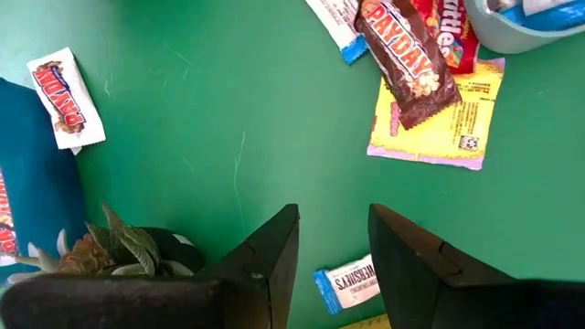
The spot at pixel x=479, y=217 and the yellow wrapper at x=438, y=118 are 7.8 cm apart.
As the crow flies, the brown bar at x=408, y=63 to the spot at pixel x=305, y=269 is 17.4 cm.
Between the spot at pixel x=274, y=205 and the brown bar at x=408, y=63, the lens is nearest to the brown bar at x=408, y=63.
The distance between the lens and the yellow wrapper at x=438, y=118 is 20.9 cm.
In this image, the depth of the spot at pixel x=479, y=217 is roughly 21.1 cm.
Measured in 3D, the distance from the spot at pixel x=210, y=28 to the spot at pixel x=274, y=205 is 16.5 cm.
Of the two, the spot at pixel x=503, y=168 and the spot at pixel x=379, y=231, the farther is the spot at pixel x=503, y=168.
